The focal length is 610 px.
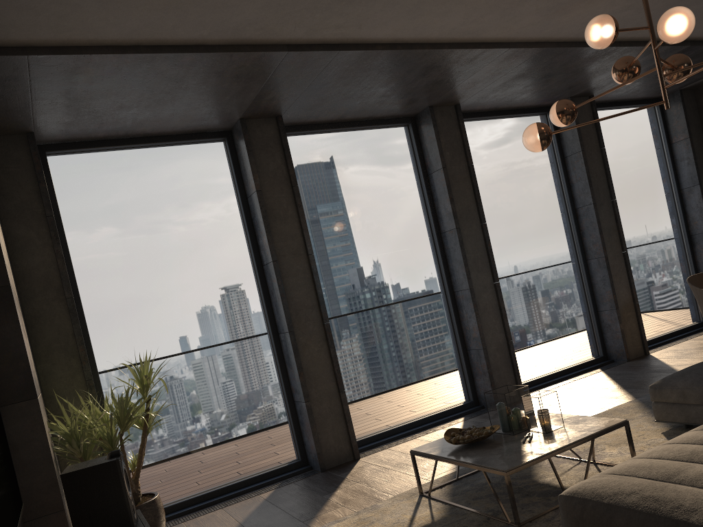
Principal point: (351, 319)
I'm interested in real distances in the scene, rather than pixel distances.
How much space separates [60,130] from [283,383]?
2589 mm

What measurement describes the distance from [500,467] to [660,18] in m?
2.63

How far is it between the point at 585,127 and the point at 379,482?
15.6ft

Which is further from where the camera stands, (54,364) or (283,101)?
(283,101)

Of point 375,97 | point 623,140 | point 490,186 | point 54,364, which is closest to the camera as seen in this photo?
point 54,364

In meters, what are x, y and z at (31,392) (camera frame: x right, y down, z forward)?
(-1.66, 0.38, 3.14)

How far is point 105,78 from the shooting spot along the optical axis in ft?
12.2

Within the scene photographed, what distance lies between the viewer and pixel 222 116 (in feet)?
15.9

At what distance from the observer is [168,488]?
480cm

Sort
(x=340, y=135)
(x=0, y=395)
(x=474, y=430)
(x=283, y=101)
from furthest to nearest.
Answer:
(x=340, y=135) → (x=283, y=101) → (x=474, y=430) → (x=0, y=395)

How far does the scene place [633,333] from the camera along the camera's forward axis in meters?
6.87

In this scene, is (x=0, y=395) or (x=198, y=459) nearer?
(x=0, y=395)

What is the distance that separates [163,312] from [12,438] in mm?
1928

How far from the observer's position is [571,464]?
12.6ft

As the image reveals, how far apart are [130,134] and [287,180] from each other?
129cm

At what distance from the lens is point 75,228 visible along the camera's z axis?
4.64 m

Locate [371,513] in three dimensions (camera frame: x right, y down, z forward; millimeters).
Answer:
(126, 1208, 3764)

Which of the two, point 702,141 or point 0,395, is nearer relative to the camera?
point 0,395

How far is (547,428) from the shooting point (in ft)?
11.7

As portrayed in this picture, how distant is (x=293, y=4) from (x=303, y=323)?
8.12ft

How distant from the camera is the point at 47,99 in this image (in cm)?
384

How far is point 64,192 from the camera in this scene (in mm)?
4631

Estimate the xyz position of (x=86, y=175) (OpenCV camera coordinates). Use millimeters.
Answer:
(-2062, -1117, 4711)
